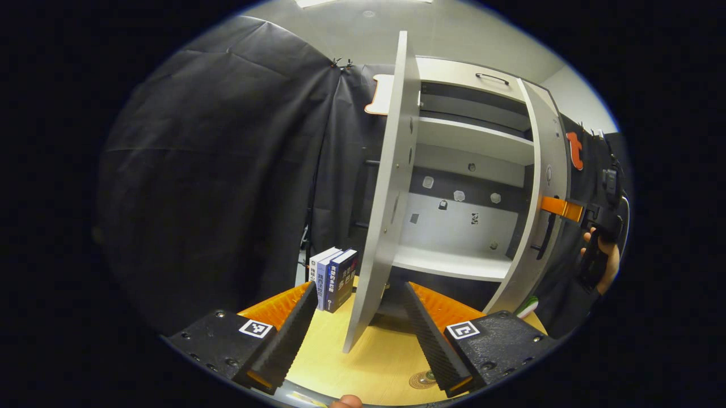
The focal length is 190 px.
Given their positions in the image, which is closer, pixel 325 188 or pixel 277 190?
pixel 277 190

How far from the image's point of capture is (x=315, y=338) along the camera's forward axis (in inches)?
17.58

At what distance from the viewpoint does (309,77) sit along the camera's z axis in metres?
0.549

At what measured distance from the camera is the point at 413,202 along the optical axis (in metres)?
0.688

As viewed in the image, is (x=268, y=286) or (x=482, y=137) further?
(x=268, y=286)

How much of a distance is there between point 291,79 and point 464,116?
70.1 centimetres

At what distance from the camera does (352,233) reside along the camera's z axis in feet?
2.726

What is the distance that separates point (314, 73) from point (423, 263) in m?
0.926

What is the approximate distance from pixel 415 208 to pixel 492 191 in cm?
33.0

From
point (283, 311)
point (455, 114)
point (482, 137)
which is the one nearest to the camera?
point (283, 311)

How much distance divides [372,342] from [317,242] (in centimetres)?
54.5

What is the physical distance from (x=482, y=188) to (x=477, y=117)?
1.109 feet

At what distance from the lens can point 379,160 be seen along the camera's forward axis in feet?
2.429

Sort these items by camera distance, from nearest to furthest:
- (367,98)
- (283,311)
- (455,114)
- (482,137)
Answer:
(283,311)
(482,137)
(455,114)
(367,98)

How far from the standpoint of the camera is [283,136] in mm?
546

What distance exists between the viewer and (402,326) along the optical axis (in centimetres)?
48.4

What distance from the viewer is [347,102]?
2.433ft

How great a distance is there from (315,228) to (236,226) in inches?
14.47

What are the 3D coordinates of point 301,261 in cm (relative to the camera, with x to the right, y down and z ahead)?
(-31.9, 32.4, 86.6)

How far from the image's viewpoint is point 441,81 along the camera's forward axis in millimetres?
370

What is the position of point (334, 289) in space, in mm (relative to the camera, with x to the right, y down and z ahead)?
(-100, 341, 586)

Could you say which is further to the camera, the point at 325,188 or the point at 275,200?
the point at 325,188

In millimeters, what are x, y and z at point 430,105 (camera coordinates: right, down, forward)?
(264, -449, 564)
